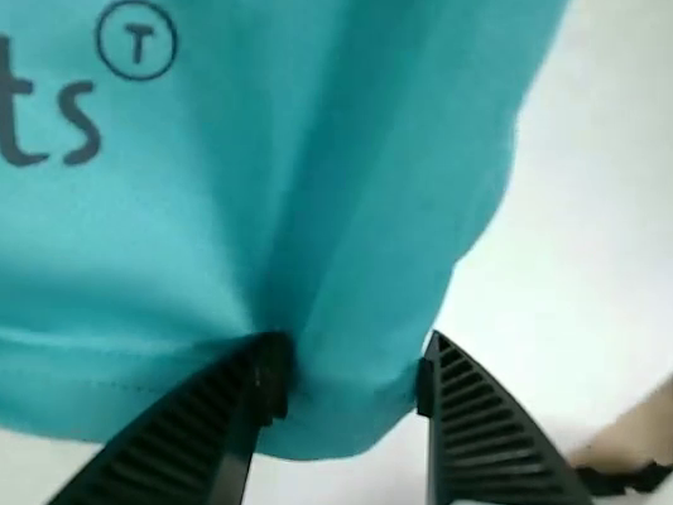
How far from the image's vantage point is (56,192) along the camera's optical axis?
0.344ft

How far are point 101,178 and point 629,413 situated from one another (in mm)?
148

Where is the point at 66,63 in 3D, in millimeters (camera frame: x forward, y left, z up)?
(96, 46, 32)

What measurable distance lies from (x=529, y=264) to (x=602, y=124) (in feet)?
0.11

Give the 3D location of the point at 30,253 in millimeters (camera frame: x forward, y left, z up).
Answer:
(108, 59, 0)

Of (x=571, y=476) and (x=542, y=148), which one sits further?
(x=542, y=148)

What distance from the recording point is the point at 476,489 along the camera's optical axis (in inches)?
3.29

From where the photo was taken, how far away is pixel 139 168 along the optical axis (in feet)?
0.35

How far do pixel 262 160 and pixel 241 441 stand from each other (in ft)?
0.18

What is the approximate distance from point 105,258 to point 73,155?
0.02 meters

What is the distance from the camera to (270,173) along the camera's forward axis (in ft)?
0.37

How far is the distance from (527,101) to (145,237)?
7.9 cm

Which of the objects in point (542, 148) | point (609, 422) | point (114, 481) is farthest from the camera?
point (609, 422)

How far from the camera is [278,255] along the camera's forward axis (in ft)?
0.40

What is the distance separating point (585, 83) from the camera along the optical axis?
11.5 cm

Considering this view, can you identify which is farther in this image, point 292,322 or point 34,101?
point 292,322

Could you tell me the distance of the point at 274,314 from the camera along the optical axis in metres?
0.13

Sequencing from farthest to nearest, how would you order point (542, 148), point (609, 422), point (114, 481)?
point (609, 422), point (542, 148), point (114, 481)

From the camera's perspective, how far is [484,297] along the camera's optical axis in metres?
0.13

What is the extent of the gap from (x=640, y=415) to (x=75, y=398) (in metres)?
0.15

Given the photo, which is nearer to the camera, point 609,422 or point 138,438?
point 138,438

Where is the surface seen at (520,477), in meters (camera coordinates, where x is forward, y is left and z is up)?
(0.087, -0.028, -0.034)

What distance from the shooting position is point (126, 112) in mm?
102
